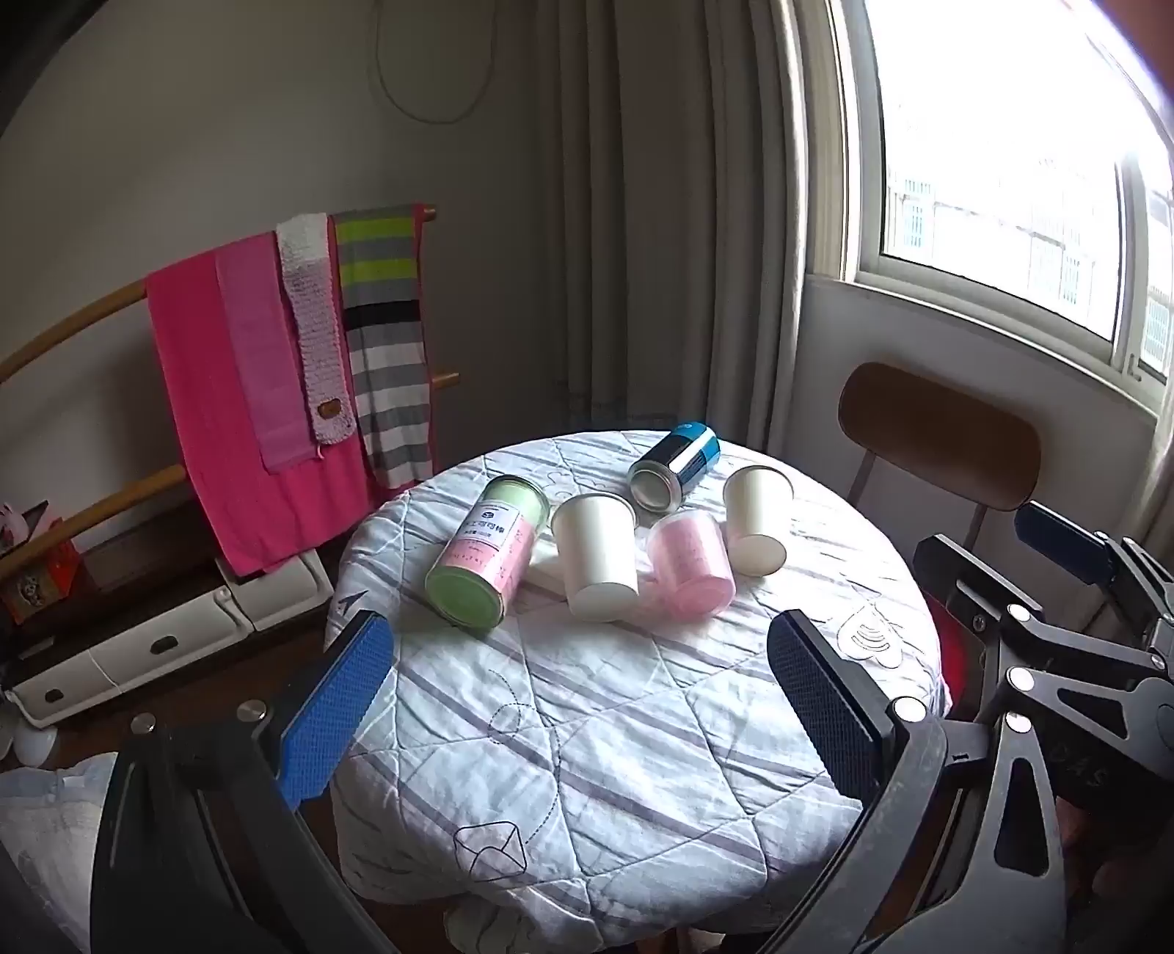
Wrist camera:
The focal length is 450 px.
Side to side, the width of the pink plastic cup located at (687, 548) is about 5.6 cm.
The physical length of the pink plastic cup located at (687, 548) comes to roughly 8.4 cm.
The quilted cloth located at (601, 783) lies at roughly 22.3 cm from the camera.
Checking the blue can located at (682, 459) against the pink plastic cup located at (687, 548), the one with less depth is the pink plastic cup.
